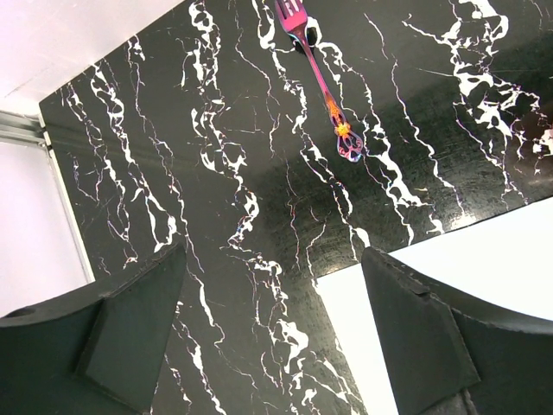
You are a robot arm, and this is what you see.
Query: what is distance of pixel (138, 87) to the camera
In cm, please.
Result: 42.1 centimetres
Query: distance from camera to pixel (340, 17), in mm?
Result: 344 millimetres
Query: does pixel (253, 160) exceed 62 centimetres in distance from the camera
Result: no
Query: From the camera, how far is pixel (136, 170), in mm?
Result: 424 millimetres
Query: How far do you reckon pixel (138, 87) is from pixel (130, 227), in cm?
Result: 17.7 centimetres
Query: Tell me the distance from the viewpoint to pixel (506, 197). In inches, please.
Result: 11.8 inches
